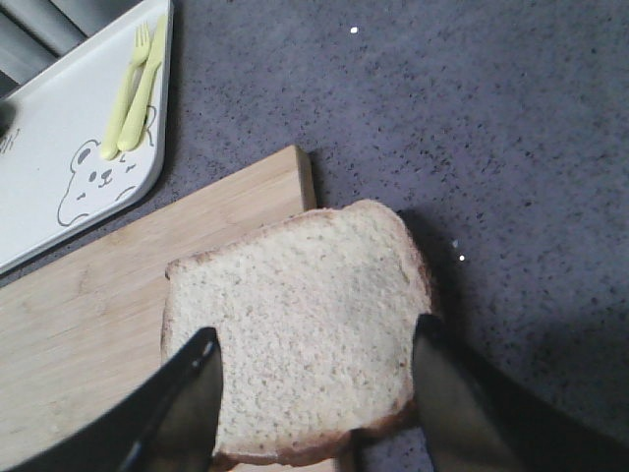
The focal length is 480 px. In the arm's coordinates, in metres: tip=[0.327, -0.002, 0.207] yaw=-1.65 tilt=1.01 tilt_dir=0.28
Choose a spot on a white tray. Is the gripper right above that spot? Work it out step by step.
White tray: pixel (60, 189)
Spot straight below the gripper: (451, 422)
Offset right in the image ≈ -0.314 m
Offset up in the image ≈ 0.228 m
Image right, in the arm's axes = (cos(yaw), sin(yaw)) = (cos(-1.65), sin(-1.65)) = (-0.079, -0.997)
Image up, in the arm's axes = (-sin(yaw), cos(yaw)) = (0.997, -0.079)
Move = offset right × image right + offset up × image up = -0.314 × (-0.079, -0.997) + 0.228 × (0.997, -0.079) = (0.252, 0.295) m
New position = tip + move = (0.327, -0.002) + (0.252, 0.295) = (0.579, 0.293) m
Length of the move = √(0.252² + 0.295²) = 0.388 m
Lined up (within 0.02 m)? 0.388 ≥ 0.02, so no
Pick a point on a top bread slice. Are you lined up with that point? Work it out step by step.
Top bread slice: pixel (313, 300)
Spot straight below the gripper: (451, 422)
Offset right in the image ≈ -0.042 m
Offset up in the image ≈ 0.049 m
Image right, in the arm's axes = (cos(yaw), sin(yaw)) = (cos(-1.65), sin(-1.65)) = (-0.079, -0.997)
Image up, in the arm's axes = (-sin(yaw), cos(yaw)) = (0.997, -0.079)
Move = offset right × image right + offset up × image up = -0.042 × (-0.079, -0.997) + 0.049 × (0.997, -0.079) = (0.052, 0.038) m
New position = tip + move = (0.327, -0.002) + (0.052, 0.038) = (0.379, 0.036) m
Length of the move = √(0.052² + 0.038²) = 0.064 m
Lined up (within 0.02 m)? 0.064 ≥ 0.02, so no
